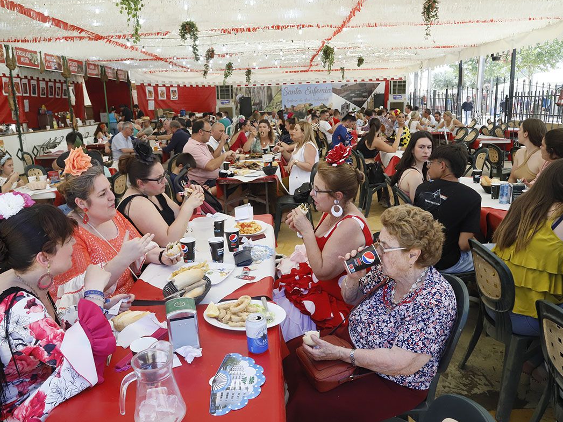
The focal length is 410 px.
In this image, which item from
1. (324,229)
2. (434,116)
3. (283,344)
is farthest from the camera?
(434,116)

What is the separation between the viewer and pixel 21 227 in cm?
152

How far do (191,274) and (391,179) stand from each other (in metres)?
3.15

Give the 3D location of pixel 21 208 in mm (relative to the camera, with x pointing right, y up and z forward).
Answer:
(-1021, 10, 1614)

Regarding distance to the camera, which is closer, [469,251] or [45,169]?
[469,251]

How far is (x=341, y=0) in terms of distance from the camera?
6.73 metres

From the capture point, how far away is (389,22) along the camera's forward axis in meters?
8.70

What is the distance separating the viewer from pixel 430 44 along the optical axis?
12.9 metres

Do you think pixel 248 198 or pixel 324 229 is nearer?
pixel 324 229

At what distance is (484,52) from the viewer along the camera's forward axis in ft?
43.2

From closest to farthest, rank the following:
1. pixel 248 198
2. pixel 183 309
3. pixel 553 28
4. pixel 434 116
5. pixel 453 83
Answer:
1. pixel 183 309
2. pixel 248 198
3. pixel 553 28
4. pixel 434 116
5. pixel 453 83

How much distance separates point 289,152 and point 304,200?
2643 millimetres

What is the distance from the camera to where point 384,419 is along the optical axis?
178 cm

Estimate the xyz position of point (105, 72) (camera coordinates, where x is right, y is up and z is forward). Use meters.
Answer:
(-6.60, 5.17, 15.39)

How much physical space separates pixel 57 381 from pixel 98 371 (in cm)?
13

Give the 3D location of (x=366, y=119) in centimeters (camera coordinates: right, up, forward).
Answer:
(274, 294, 1338)

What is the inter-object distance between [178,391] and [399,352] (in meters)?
0.90

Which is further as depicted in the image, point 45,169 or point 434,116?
point 434,116

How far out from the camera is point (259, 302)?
189 cm

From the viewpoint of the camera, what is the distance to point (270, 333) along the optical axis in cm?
170

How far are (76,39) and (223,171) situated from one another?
6.28 m

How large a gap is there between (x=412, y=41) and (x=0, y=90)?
11797 millimetres

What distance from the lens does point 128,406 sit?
4.29ft
